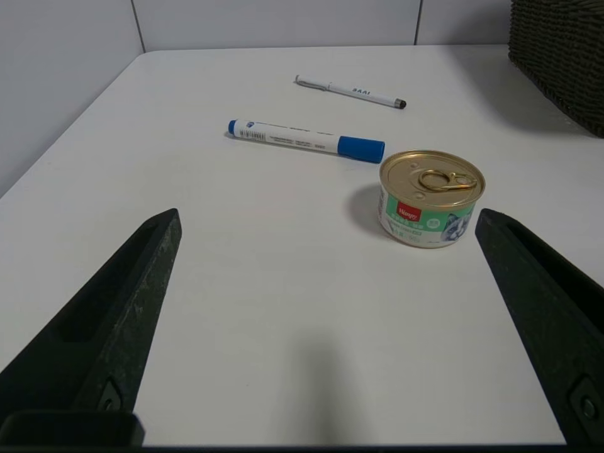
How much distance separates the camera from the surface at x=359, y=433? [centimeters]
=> 18.0 cm.
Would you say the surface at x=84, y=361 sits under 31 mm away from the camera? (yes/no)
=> No.
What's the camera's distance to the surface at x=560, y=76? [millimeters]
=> 398 mm.
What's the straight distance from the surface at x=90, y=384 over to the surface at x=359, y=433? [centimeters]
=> 14.4 cm.
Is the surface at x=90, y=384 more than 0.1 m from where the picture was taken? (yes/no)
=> No.
